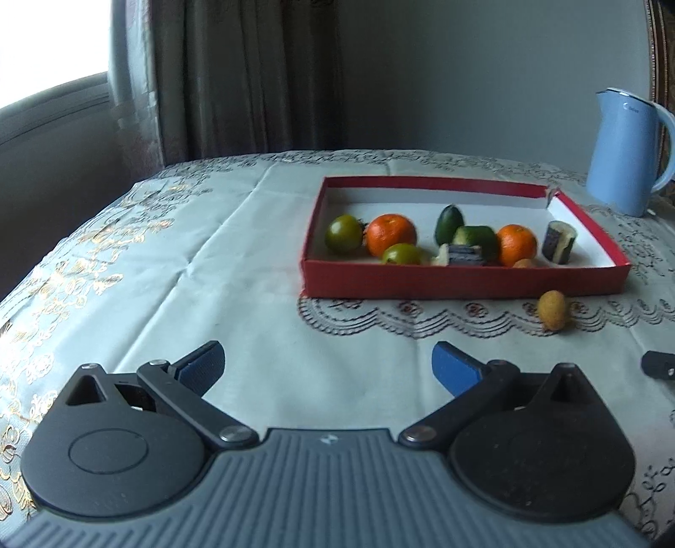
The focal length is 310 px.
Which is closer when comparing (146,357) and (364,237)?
(146,357)

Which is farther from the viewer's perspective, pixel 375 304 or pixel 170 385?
pixel 375 304

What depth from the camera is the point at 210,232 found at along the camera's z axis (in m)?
0.338

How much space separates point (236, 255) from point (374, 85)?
44.54 inches

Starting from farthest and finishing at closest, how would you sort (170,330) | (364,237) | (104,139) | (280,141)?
1. (280,141)
2. (104,139)
3. (364,237)
4. (170,330)

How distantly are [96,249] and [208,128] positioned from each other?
49.6cm

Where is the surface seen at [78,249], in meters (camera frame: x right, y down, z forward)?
(-0.342, -0.026, 0.328)

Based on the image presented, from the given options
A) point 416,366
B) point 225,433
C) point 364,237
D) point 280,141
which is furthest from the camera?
point 280,141

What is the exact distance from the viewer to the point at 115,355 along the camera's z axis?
18.8cm

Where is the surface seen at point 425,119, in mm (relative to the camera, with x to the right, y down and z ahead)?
(374, -579, 1088)

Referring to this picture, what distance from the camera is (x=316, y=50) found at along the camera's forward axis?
104.3cm

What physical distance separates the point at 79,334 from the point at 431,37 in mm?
1299

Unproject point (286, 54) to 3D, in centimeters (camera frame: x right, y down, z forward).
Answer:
(-15.9, -78.8, 95.9)

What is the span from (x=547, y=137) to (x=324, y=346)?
1165 millimetres

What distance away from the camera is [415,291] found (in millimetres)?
225

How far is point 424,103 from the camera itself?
3.470 feet

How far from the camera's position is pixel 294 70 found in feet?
3.305

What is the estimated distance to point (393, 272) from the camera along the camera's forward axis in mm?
214

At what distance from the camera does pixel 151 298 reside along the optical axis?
24.3cm

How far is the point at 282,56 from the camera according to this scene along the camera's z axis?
0.828 m

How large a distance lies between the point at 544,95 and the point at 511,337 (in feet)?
3.591

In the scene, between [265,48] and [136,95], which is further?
[265,48]

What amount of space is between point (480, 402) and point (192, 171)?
0.612m
